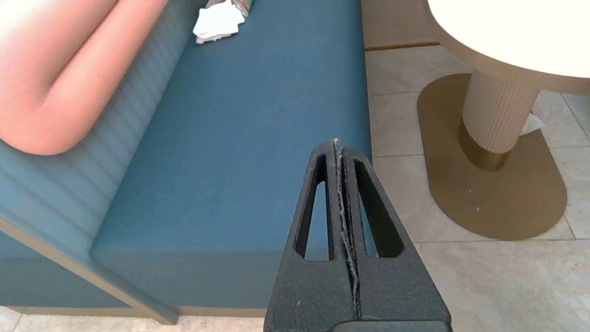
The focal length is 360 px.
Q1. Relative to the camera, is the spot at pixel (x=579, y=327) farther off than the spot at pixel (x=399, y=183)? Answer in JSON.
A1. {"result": false}

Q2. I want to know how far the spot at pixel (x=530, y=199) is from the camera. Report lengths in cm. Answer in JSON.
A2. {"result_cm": 101.7}

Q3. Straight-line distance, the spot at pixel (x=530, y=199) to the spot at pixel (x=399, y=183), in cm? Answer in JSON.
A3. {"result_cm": 37.8}

